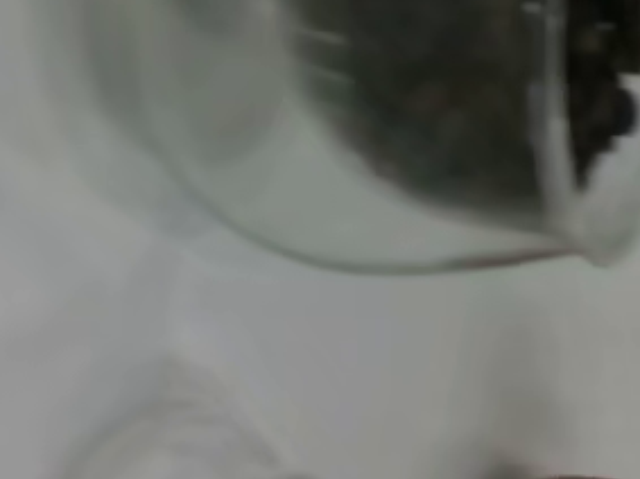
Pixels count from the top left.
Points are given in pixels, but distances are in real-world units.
Query: I'm wondering how far the spot at (254, 434) is from the spot at (571, 416).
Result: About 229 mm, straight-line.
Query: distance between the spot at (157, 53) and the spot at (317, 272)?
Result: 77 mm or so.
Query: Give the 3D distance separating the spot at (577, 367) and the spot at (611, 258).
Result: Close to 42 mm.
